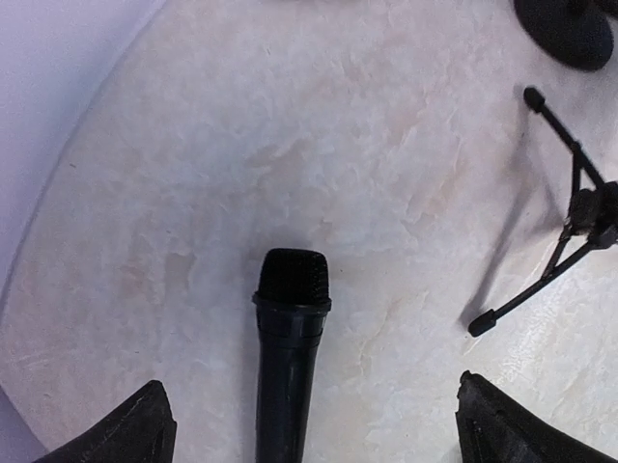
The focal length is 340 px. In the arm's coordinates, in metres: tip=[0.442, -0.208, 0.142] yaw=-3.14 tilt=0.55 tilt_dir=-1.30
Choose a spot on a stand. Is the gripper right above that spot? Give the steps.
Stand: at (593, 207)
Spot straight below the gripper: (345, 318)
Gap right in the image ≈ 0.154 m
Gap up in the image ≈ 0.066 m
Image right, in the arm's axes = (cos(yaw), sin(yaw)) = (cos(-3.14), sin(-3.14)) = (-1.000, -0.002)
Image up, in the arm's axes = (-sin(yaw), cos(yaw)) = (0.002, -1.000)
Move = gap right × image right + gap up × image up = 0.154 × (-1.000, -0.002) + 0.066 × (0.002, -1.000) = (-0.154, -0.066) m
Target = tip + move = (0.442, -0.208) + (-0.154, -0.066) = (0.288, -0.274) m
Length of the move = √((-0.154)² + (-0.066)²) = 0.168 m
Lined up (within 0.02 m)? 0.168 ≥ 0.02, so no
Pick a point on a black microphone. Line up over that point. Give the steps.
Black microphone: at (293, 301)
Spot straight below the gripper: (345, 318)
Gap right in the image ≈ -0.026 m
Gap up in the image ≈ 0.019 m
Image right, in the arm's axes = (cos(yaw), sin(yaw)) = (cos(-3.14), sin(-3.14)) = (-1.000, -0.002)
Image up, in the arm's axes = (-sin(yaw), cos(yaw)) = (0.002, -1.000)
Move = gap right × image right + gap up × image up = -0.026 × (-1.000, -0.002) + 0.019 × (0.002, -1.000) = (0.026, -0.019) m
Target = tip + move = (0.442, -0.208) + (0.026, -0.019) = (0.468, -0.227) m
Length of the move = √(0.026² + (-0.019)²) = 0.032 m
Lined up to begin with (within 0.02 m)? 0.032 ≥ 0.02, so no
